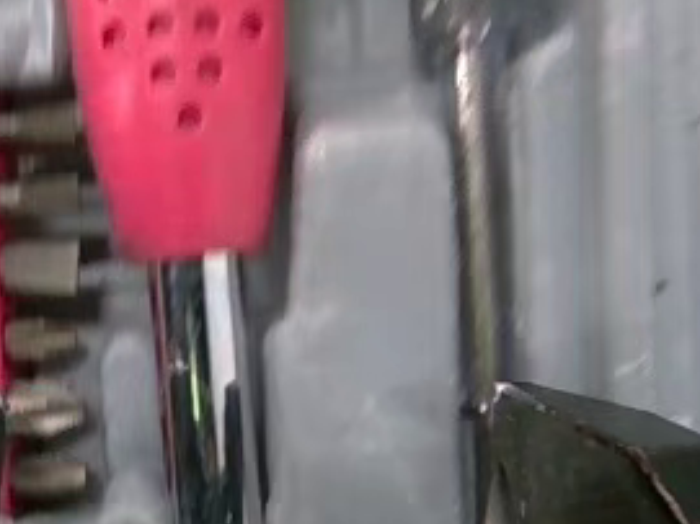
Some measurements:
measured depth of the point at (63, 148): 11.0 centimetres.
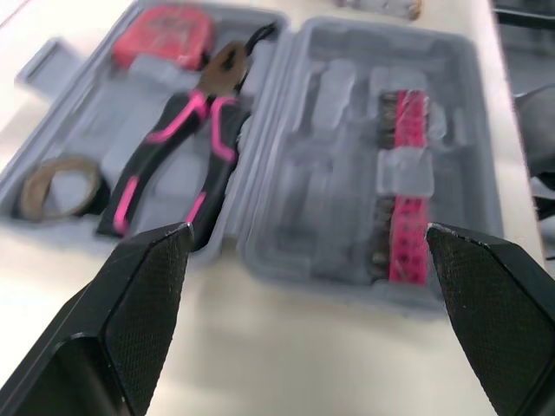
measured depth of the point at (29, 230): 16.4 centimetres.
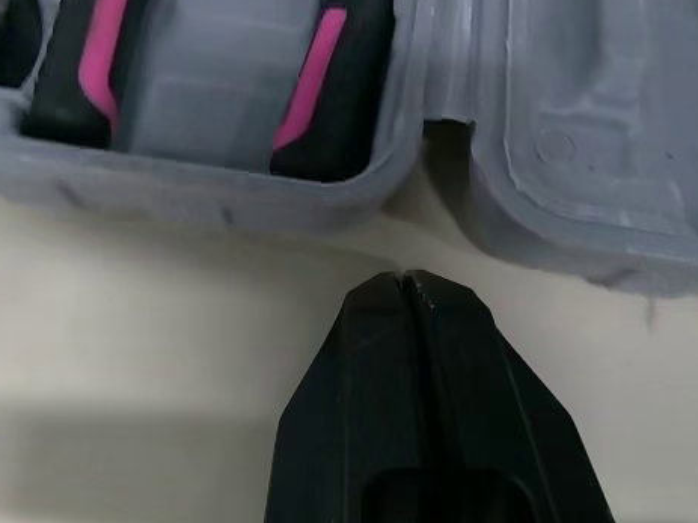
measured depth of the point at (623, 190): 9.5 centimetres.
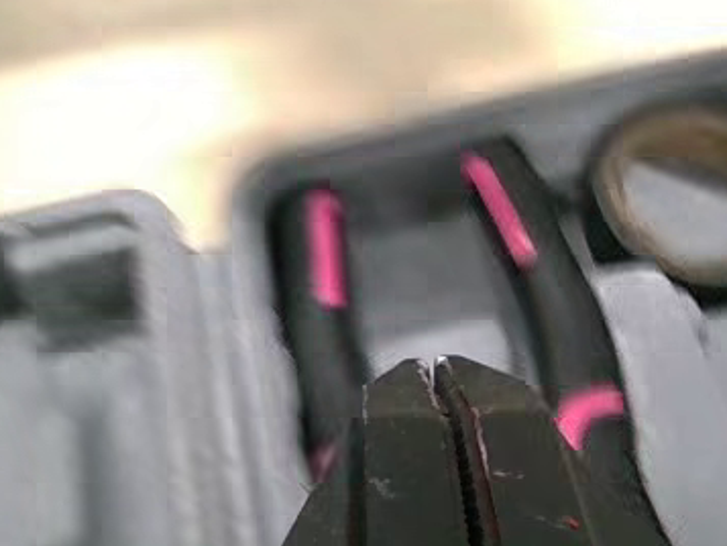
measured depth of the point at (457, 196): 16.2 centimetres.
